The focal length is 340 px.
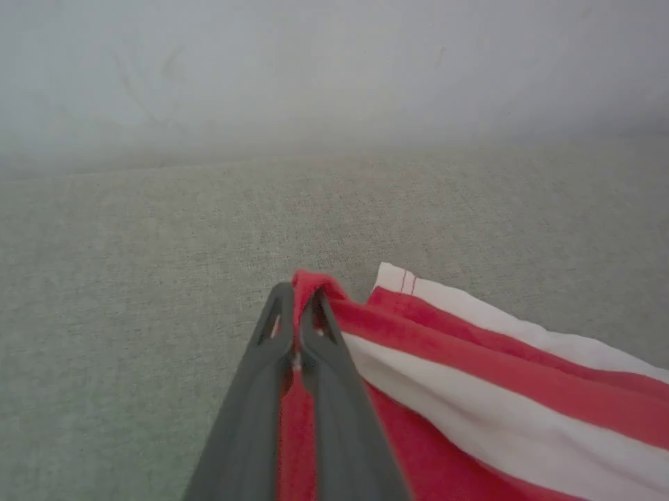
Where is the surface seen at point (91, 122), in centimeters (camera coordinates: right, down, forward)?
(-22.1, -11.7, 29.0)

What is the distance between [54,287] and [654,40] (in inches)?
20.32

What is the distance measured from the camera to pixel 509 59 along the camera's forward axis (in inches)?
12.28

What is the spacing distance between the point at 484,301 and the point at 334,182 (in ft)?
0.38

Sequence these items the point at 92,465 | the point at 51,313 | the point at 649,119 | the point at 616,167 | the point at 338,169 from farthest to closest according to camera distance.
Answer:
the point at 649,119 > the point at 616,167 > the point at 338,169 > the point at 51,313 > the point at 92,465

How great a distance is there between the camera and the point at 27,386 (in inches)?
5.32

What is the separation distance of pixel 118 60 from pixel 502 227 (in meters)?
0.30

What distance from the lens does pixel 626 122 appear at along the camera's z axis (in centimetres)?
42.7

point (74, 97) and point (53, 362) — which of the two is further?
point (74, 97)

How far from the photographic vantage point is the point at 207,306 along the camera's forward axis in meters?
0.17

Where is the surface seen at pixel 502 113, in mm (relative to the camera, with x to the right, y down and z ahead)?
(180, -147, 375)

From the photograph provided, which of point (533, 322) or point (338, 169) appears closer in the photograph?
point (533, 322)

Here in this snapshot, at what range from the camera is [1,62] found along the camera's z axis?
0.739ft

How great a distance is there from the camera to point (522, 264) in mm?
207

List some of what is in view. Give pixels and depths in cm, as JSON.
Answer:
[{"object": "pale wall", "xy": [283, 70], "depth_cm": 28.1}]

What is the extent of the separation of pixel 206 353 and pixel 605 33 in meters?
0.41

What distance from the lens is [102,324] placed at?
154 millimetres

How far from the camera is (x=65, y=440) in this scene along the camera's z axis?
127mm
